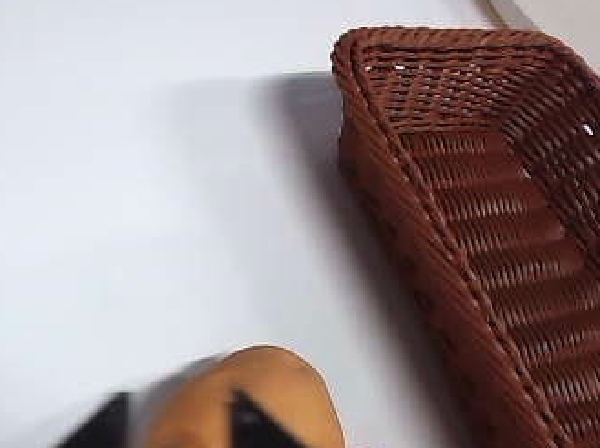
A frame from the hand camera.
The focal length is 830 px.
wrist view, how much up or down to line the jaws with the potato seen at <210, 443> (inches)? 3.4 down
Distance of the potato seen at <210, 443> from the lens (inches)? 11.1
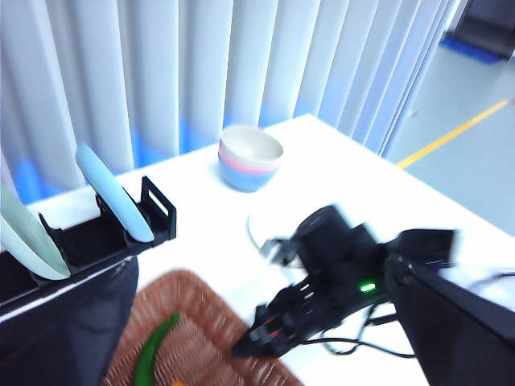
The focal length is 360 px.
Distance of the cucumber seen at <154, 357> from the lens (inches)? 3.3
